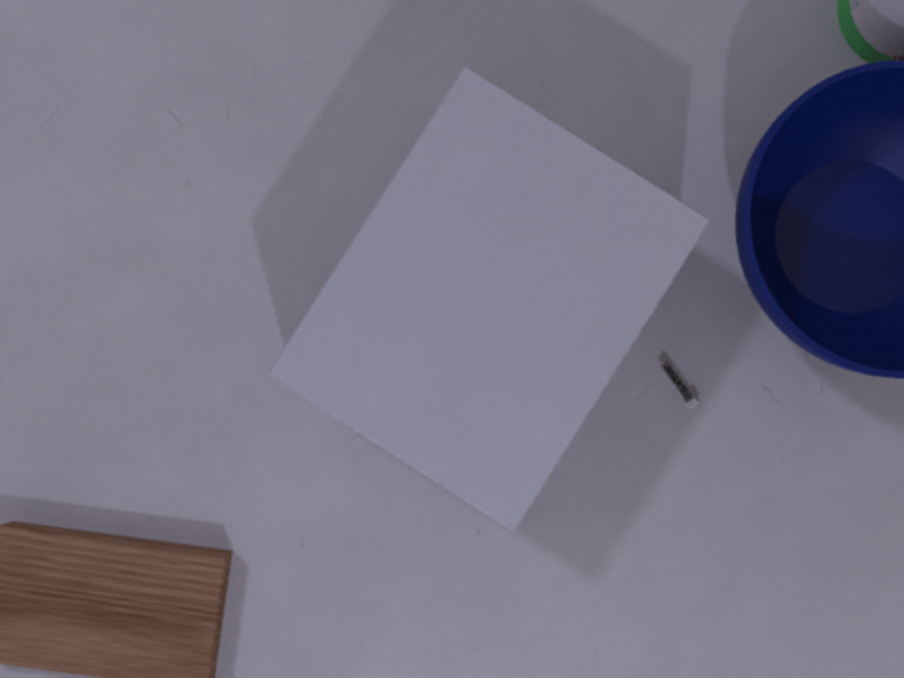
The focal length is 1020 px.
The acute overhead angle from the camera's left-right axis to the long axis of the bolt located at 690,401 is 54°.
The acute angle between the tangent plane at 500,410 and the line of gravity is 90°.
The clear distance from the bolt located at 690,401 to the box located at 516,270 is 2.3 centimeters.
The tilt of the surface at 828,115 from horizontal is 58°.
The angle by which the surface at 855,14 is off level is 89°.
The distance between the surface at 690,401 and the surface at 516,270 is 11.5 centimeters.
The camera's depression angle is 88°.
